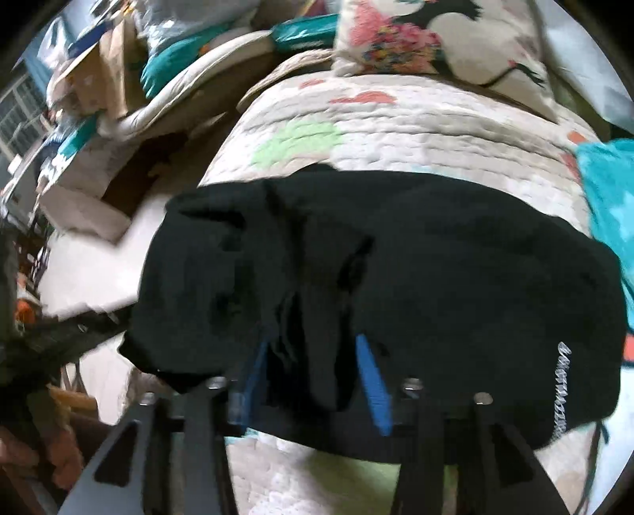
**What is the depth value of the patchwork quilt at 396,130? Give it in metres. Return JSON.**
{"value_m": 0.210}

